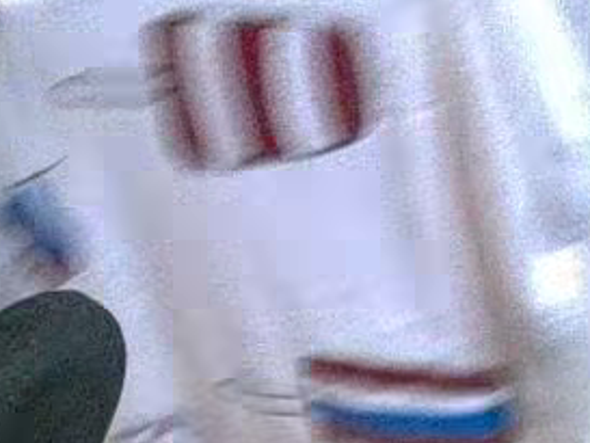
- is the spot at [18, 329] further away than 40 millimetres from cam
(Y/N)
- Y
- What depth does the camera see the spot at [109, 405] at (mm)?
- The spot at [109, 405] sits about 97 millimetres away.
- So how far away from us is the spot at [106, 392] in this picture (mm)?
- The camera is 95 millimetres from the spot at [106, 392].
